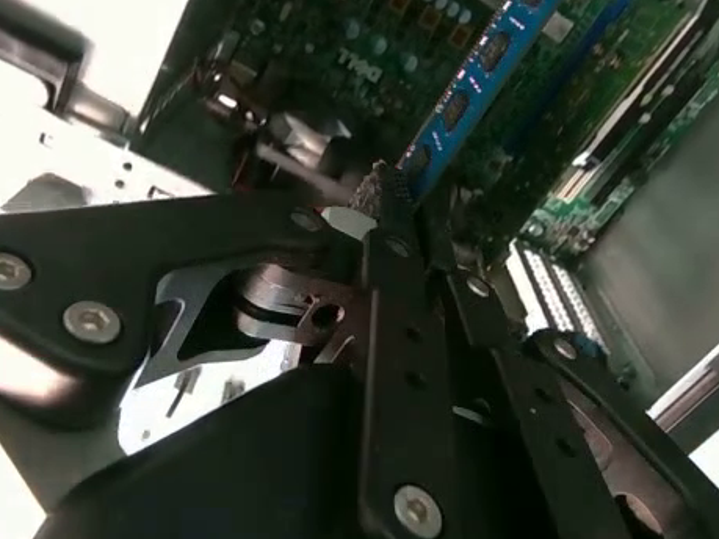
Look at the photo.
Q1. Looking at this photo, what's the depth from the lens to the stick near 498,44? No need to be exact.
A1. 15 centimeters.

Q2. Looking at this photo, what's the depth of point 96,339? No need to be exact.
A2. 7 centimeters.

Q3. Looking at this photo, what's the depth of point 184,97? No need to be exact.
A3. 27 centimeters.

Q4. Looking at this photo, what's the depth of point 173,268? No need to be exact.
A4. 9 centimeters.

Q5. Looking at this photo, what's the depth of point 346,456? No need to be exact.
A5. 8 centimeters.

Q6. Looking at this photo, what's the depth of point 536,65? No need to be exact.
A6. 34 centimeters.

